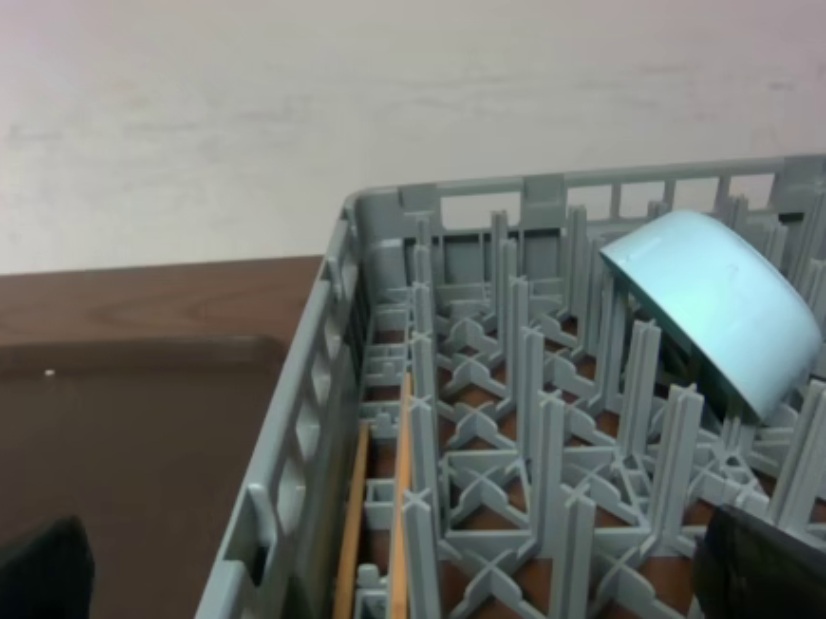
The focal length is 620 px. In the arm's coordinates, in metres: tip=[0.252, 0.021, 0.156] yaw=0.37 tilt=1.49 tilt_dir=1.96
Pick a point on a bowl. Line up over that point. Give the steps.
Bowl: pixel (722, 314)
Spot straight below the gripper: below the image
Error right in the image ≈ 0.143 m
Error up in the image ≈ 0.181 m
Image right, in the arm's axes = (cos(yaw), sin(yaw)) = (cos(0.37), sin(0.37)) = (0.932, 0.362)
Image up, in the arm's axes = (-sin(yaw), cos(yaw)) = (-0.362, 0.932)
Move = error right × image right + error up × image up = 0.143 × (0.932, 0.362) + 0.181 × (-0.362, 0.932) = (0.068, 0.220) m
Target = tip + move = (0.252, 0.021) + (0.068, 0.220) = (0.320, 0.241) m
Length of the move = √(0.068² + 0.220²) = 0.230 m
Already lined up (within 0.02 m)? 0.230 ≥ 0.02, so no
